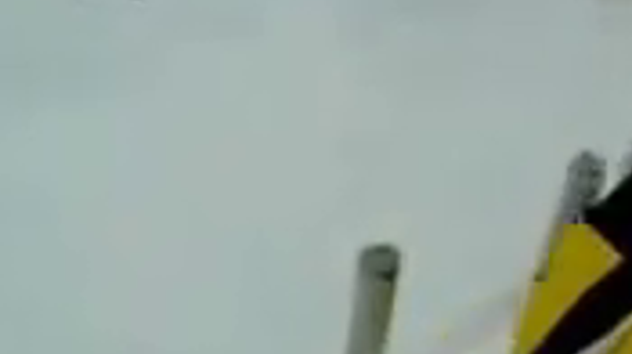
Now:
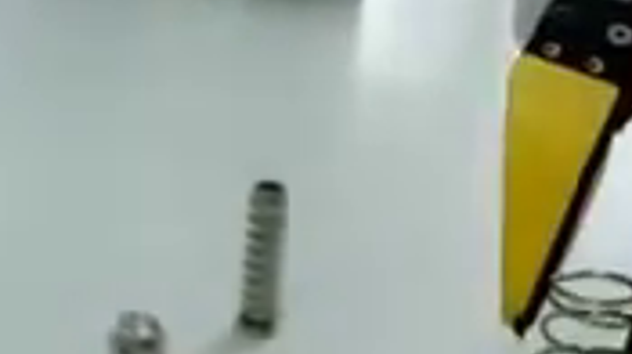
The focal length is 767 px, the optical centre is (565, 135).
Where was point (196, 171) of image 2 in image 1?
[578, 96]
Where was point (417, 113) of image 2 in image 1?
out of view
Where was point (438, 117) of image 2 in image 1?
out of view
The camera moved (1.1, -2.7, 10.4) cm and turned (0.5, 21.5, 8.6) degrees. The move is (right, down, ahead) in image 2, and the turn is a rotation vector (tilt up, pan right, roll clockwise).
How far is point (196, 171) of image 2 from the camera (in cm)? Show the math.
Match in image 1: (578, 96)
Lens distortion: too large to triangulate
Estimated depth ~ 35.6 cm
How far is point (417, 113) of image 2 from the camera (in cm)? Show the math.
Match in image 1: out of view, so can't triangulate
Estimated depth ~ 52.2 cm
